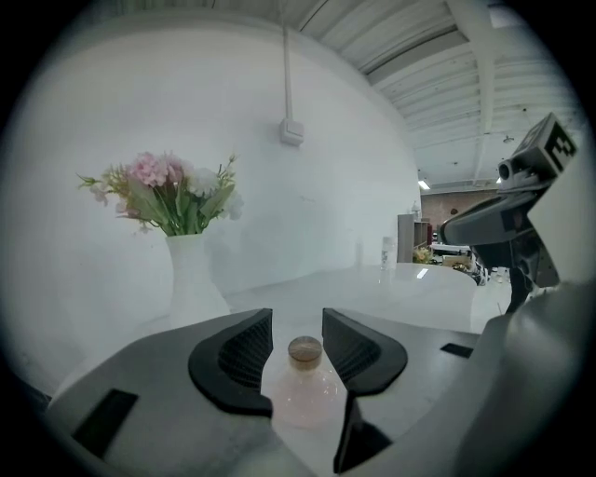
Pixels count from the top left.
distance from camera to the spot at pixel (410, 260)?
A: 278in B: 40in C: 146in D: 76in
B
How far off is the spot at pixel (281, 306) from whoever took this picture?
A: 14in B: 29in C: 7in D: 60in
A
Tell me how far into the scene the spot at pixel (225, 312) sits, measured from the camera.
A: 9in B: 4in
A
Camera distance of the spot at pixel (169, 245)?
A: 2in B: 3in C: 12in D: 6in
D
